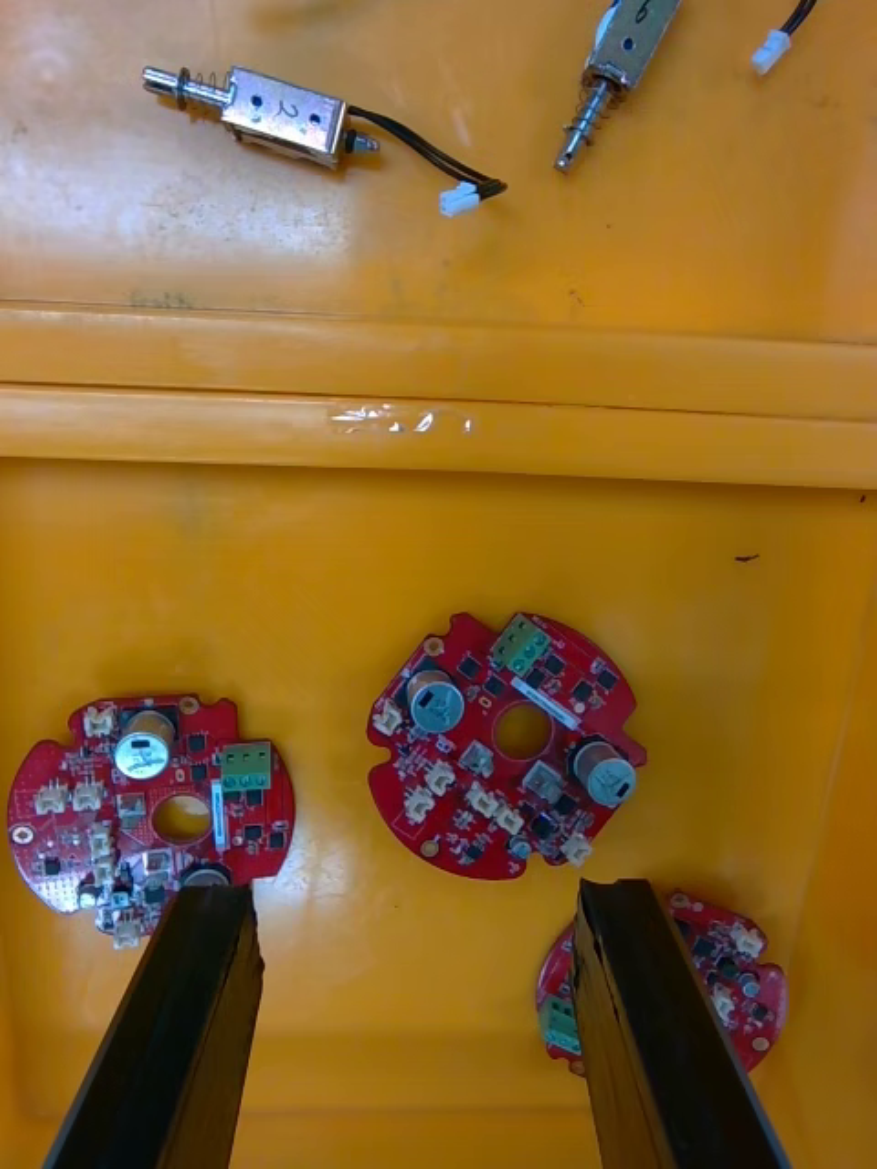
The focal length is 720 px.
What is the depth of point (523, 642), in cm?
22.9
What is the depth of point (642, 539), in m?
0.229
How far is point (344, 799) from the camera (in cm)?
25.0
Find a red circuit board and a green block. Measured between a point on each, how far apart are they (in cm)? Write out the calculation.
Red circuit board: pixel (726, 952), depth ~ 26.1 cm
Green block: pixel (242, 764), depth ~ 23.3 cm
Gap across the image ~ 18.7 cm
Depth gap = 26.1 - 23.3 = 2.8 cm
Straight-line distance = sqrt(gap across the image**2 + depth gap**2) = sqrt(18.7**2 + 2.8**2) = 18.9 cm
